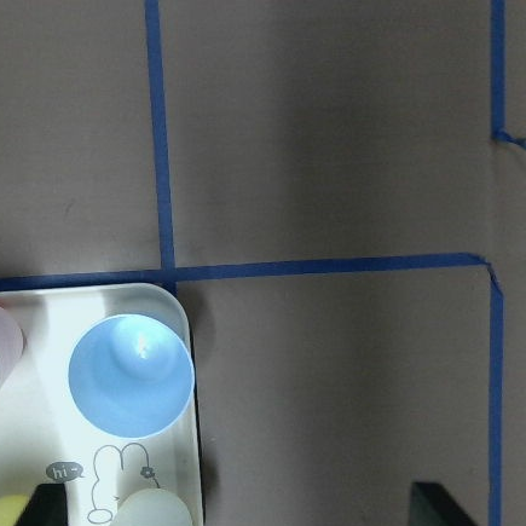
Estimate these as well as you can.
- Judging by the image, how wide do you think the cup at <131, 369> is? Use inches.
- 3.1 in
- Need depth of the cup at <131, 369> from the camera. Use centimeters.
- 41.6 cm
